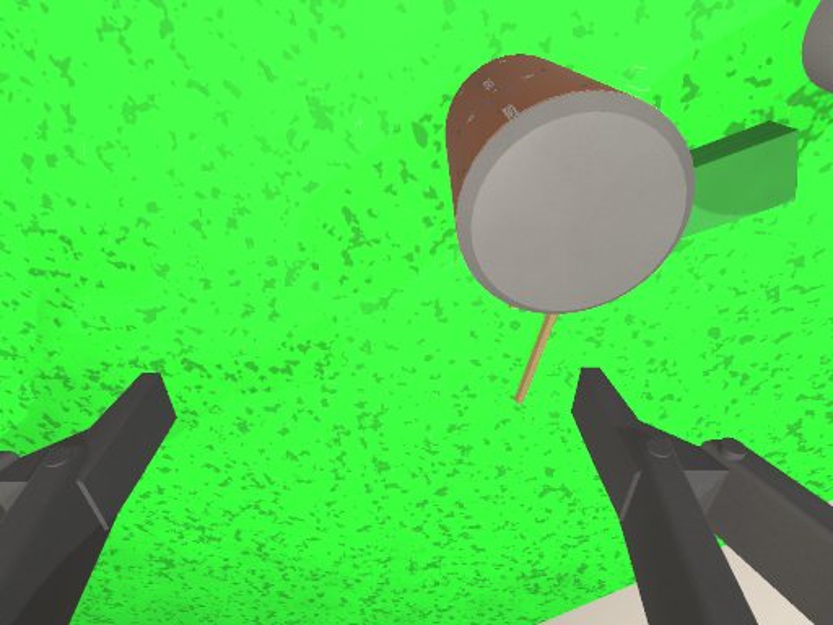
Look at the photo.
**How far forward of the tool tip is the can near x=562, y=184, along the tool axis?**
Around 1.1 inches forward.

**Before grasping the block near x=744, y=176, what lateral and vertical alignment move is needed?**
You'd go 6.7 inches to the right and 0.9 inches up.

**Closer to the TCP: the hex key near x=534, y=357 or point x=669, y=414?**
the hex key near x=534, y=357

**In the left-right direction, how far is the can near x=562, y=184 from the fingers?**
2.0 inches to the right, more or less.

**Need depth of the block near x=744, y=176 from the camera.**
Close to 8.5 inches.

